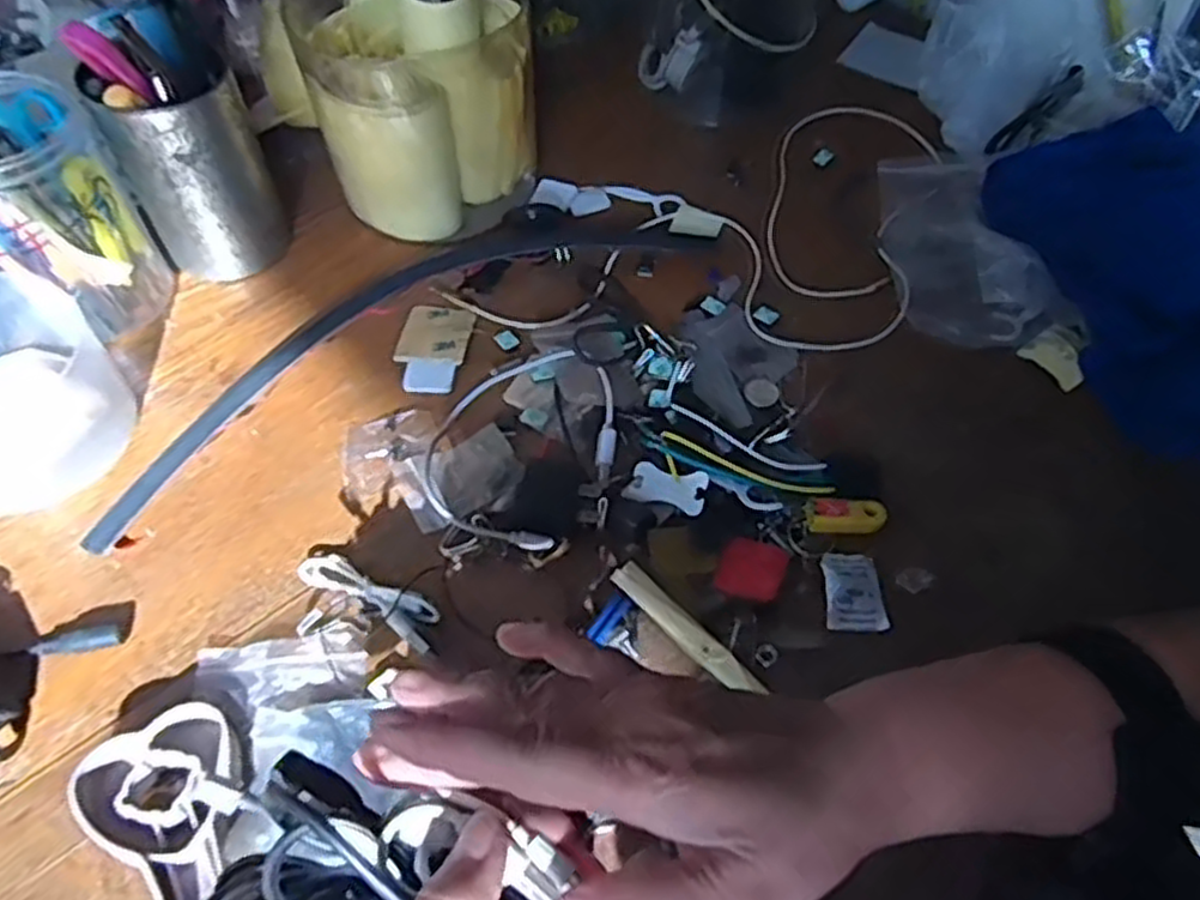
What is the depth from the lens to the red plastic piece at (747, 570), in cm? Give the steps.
Edges: (718, 560), (786, 577)
Real size across the view ≈ 3.3 cm
Size in the image = √((786 - 718)² + (577 - 560)²) = 70 px
Focal length ≈ 860 px
Distance from the camera = focal length × real size / size in the image = 860 × 3.3 / 70 = 40.5 cm
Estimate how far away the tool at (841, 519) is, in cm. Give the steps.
Edges: (803, 514), (888, 518)
Real size across the view ≈ 4.2 cm
Size in the image = √((888 - 803)² + (518 - 514)²) = 85 px
Distance from the camera = focal length × real size / size in the image = 860 × 4.2 / 85 = 42.5 cm
